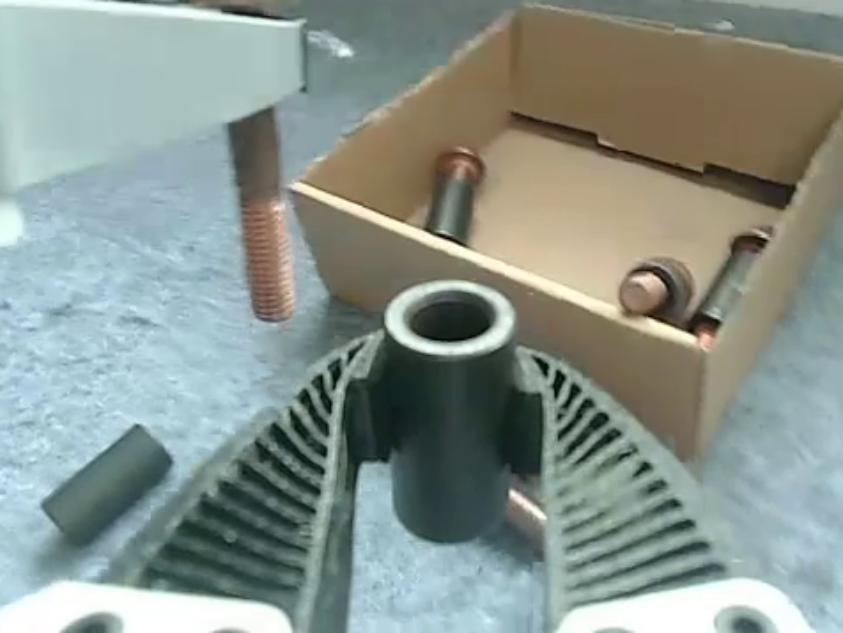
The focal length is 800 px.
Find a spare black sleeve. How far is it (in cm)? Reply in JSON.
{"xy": [107, 479], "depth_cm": 23.6}
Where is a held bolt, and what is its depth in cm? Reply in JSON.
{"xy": [259, 199], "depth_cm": 16.0}
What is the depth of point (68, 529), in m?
0.227
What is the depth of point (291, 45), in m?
0.128
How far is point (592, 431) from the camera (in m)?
0.102
